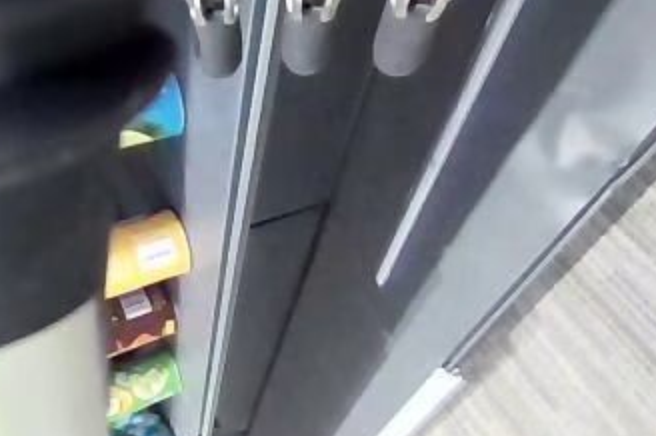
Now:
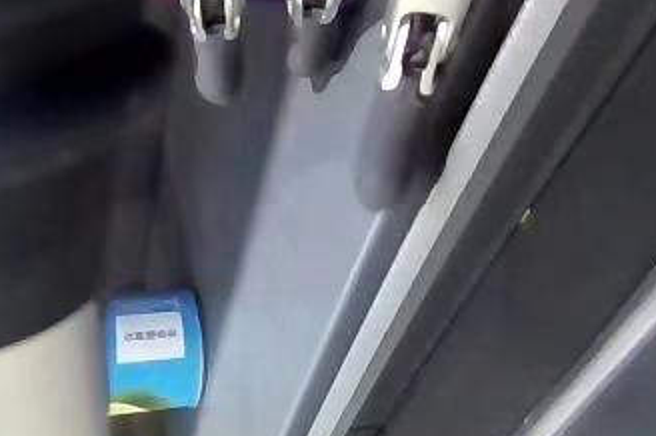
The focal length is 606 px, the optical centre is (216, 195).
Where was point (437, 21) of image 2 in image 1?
on the gripper
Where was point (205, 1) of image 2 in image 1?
on the gripper
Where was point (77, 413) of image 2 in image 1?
on the gripper
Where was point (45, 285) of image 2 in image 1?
on the gripper
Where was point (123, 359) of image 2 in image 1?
hidden
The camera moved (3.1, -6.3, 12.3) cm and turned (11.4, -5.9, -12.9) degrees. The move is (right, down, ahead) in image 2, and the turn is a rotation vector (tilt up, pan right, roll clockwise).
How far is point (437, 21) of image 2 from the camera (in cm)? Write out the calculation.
In image 1: it moves with the camera, so can't triangulate
Depth: about 10.2 cm
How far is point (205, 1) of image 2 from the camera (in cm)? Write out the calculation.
In image 1: it moves with the camera, so can't triangulate
Depth: about 14.2 cm
